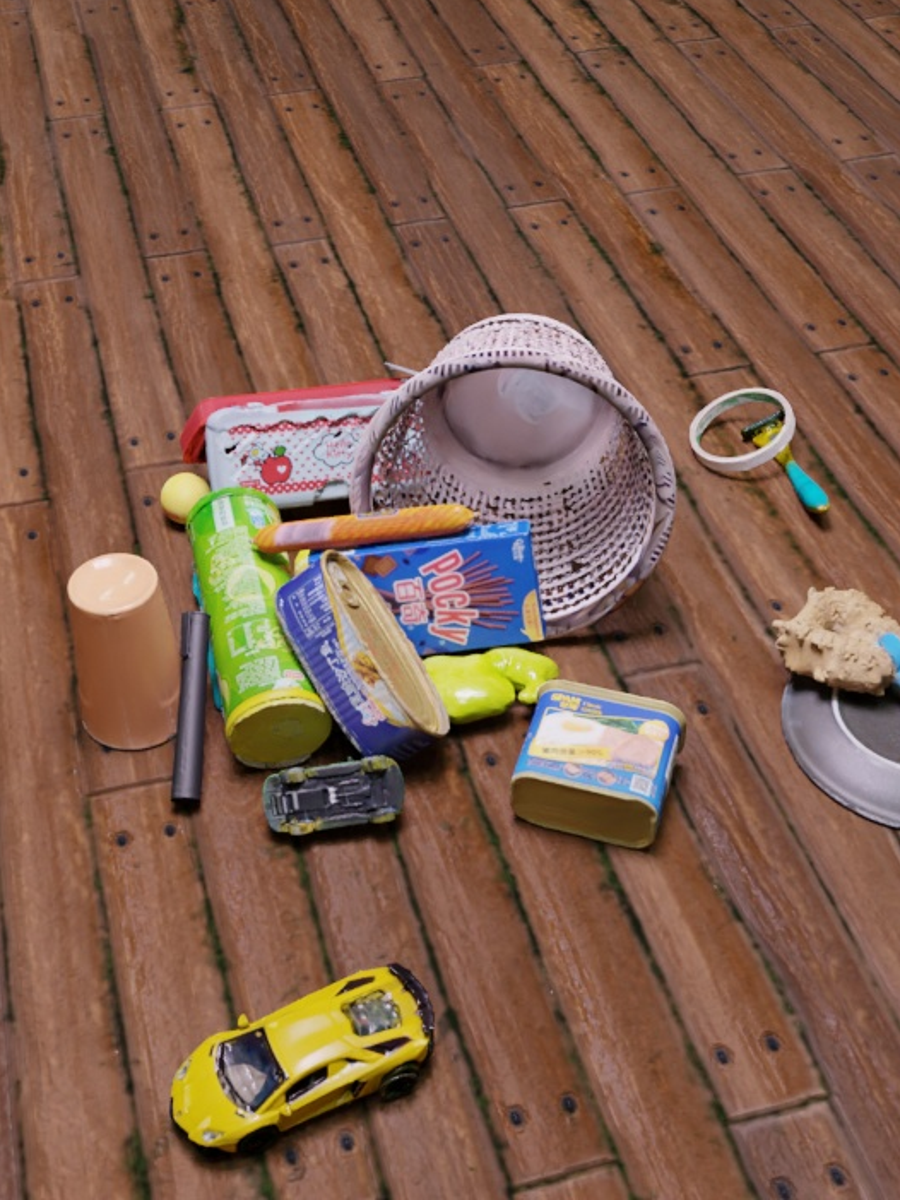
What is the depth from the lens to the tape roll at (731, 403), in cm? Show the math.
Edges: (688, 430), (796, 430)
Physical size across the view ≈ 8.9 cm
Size in pixels = 796 - 688 = 108 px
Focal length ≈ 1570 px
Distance = focal length × physical size / size in pixels = 1570 × 8.9 / 108 = 129.4 cm
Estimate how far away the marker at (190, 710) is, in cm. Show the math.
Edges: (198, 610), (185, 810)
Physical size across the view ≈ 13.4 cm
Size in pixels = √((198 - 185)² + (810 - 610)²) = 200 px
Distance = focal length × physical size / size in pixels = 1570 × 13.4 / 200 = 105.2 cm
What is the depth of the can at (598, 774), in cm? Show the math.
Edges: (522, 743), (670, 781)
Physical size across the view ≈ 9.9 cm
Size in pixels = √((670 - 522)² + (781 - 743)²) = 153 px
Distance = focal length × physical size / size in pixels = 1570 × 9.9 / 153 = 101.6 cm
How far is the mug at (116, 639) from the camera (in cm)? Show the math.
Edges: (114, 552), (137, 750)
Physical size across the view ≈ 13.5 cm
Size in pixels = √((137 - 114)² + (750 - 552)²) = 199 px
Distance = focal length × physical size / size in pixels = 1570 × 13.5 / 199 = 106.5 cm
